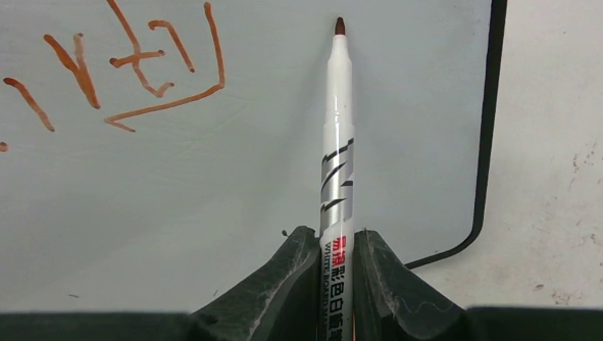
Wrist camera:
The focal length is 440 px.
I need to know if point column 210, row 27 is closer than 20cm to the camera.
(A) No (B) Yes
(B)
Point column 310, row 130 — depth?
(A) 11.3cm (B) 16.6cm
(B)
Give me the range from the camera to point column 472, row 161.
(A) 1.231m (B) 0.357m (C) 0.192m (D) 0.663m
(C)
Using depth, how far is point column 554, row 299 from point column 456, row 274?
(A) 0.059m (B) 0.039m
(A)
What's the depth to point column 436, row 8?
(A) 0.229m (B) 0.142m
(B)
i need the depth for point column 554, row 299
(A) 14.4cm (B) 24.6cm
(B)
